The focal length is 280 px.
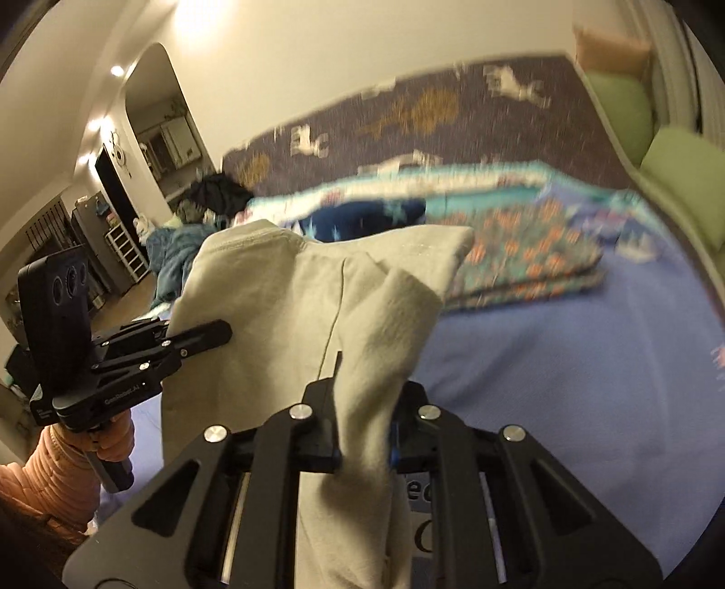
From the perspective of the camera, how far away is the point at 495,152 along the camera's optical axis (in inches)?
30.53

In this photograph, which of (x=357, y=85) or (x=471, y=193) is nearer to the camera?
(x=471, y=193)

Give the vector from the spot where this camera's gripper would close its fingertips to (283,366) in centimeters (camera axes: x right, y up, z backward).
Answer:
(-5.0, -1.3, -3.4)

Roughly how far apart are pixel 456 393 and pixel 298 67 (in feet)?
5.22

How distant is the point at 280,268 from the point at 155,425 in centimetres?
32.1

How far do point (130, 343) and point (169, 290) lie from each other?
0.99 metres

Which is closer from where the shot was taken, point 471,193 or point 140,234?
point 471,193

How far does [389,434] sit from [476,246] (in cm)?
28.2

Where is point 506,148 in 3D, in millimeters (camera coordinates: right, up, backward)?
(483, 466, -761)

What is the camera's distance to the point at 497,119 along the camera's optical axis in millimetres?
792

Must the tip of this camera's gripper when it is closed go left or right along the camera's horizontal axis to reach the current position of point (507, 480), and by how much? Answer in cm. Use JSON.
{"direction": "right", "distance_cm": 3.6}

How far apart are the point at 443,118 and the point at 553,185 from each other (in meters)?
0.57

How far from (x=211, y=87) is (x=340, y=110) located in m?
1.09

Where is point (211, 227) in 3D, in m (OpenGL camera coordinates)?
(-0.653, 0.259, -1.056)

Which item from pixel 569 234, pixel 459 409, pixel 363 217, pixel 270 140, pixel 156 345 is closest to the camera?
pixel 156 345

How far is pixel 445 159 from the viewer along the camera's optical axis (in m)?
0.83

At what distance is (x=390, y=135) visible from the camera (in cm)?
100.4

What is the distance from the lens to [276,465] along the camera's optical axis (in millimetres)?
53

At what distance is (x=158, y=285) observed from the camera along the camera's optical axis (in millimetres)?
922

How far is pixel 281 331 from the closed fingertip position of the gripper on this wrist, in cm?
7.0

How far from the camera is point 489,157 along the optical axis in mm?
779

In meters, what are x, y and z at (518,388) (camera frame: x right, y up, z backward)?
(0.128, -0.083, -0.192)

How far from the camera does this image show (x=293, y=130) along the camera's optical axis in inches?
48.90

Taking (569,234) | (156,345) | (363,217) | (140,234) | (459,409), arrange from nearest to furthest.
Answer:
(156,345)
(459,409)
(569,234)
(363,217)
(140,234)

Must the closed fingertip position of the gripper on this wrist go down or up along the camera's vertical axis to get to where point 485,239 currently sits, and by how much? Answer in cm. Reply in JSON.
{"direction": "up", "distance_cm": 9.6}

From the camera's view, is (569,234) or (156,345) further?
(569,234)

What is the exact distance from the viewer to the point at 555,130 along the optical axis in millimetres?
682
